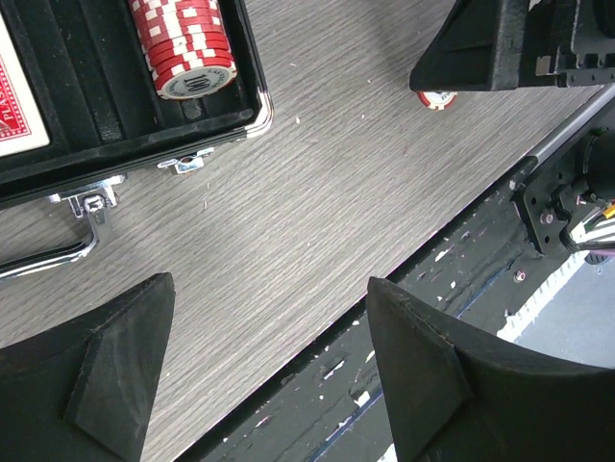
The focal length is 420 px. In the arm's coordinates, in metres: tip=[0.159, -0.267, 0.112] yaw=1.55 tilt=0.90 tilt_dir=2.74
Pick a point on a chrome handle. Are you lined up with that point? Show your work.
Chrome handle: pixel (93, 197)
Where the gripper would land if lowered straight down: (194, 254)
Gap right in the picture ≈ -0.055 m
Gap up in the picture ≈ 0.032 m
Picture right, in the arm's axes = (cos(yaw), sin(yaw)) = (cos(1.55), sin(1.55)) = (0.021, 1.000)
Picture up, in the arm's axes = (-sin(yaw), cos(yaw)) = (-1.000, 0.021)
Move = gap right * picture right + gap up * picture up = -0.055 * (0.021, 1.000) + 0.032 * (-1.000, 0.021) = (-0.033, -0.054) m
Target = tip + move = (0.159, -0.267) + (-0.033, -0.054) = (0.126, -0.321) m
Length of the move = sqrt((-0.033)^2 + (-0.054)^2) = 0.063 m
Lined up (within 0.02 m)? 0.063 >= 0.02, so no
